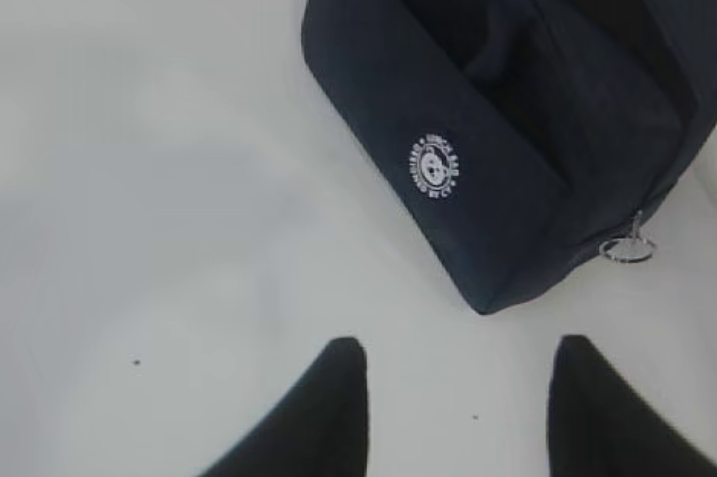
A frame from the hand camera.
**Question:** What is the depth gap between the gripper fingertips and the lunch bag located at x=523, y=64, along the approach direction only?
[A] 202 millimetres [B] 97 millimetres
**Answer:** A

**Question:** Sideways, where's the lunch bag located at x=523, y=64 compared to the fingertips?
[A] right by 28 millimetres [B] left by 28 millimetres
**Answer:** A

